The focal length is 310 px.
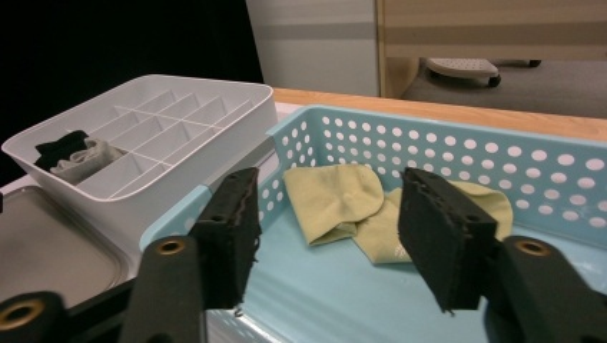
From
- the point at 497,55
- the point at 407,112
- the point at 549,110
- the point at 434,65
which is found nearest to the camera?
the point at 407,112

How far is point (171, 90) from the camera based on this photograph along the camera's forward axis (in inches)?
20.64

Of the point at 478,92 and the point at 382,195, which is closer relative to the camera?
the point at 382,195

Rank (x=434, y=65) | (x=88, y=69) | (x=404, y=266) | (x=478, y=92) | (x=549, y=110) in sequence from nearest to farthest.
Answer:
(x=404, y=266) → (x=88, y=69) → (x=549, y=110) → (x=478, y=92) → (x=434, y=65)

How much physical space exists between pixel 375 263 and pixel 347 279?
0.026 metres

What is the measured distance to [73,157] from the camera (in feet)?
1.185

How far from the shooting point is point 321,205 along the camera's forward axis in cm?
28.5

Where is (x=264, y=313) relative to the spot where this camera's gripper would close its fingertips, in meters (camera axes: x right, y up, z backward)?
(-0.038, -0.101, -0.122)

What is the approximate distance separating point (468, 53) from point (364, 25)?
0.461 metres

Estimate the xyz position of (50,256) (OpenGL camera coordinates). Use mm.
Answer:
(-268, -91, -328)

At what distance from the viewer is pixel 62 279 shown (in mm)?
298

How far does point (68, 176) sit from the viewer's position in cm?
33.0

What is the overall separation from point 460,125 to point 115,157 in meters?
0.379

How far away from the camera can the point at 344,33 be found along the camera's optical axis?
4.785 feet

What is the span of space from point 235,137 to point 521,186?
26.7 centimetres

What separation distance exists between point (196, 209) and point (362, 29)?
1.402 m

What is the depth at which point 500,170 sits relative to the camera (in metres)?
0.241

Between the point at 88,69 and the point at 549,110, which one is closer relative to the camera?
the point at 88,69

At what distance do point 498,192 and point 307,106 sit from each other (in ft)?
0.617

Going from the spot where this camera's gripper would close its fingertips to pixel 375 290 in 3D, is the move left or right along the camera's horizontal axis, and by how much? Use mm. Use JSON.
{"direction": "right", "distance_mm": 46}

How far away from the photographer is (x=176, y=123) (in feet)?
1.355

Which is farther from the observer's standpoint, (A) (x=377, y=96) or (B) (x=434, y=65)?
(B) (x=434, y=65)

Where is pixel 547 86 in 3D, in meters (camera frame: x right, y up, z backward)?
(1.261, 0.439, -1.588)

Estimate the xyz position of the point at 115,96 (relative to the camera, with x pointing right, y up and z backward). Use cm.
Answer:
(-30.9, 12.4, -51.0)

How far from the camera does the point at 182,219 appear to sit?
225 millimetres

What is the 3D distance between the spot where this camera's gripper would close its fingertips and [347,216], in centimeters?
16.7

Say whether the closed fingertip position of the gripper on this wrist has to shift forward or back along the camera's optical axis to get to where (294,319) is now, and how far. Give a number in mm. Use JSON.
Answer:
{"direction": "forward", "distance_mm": 114}
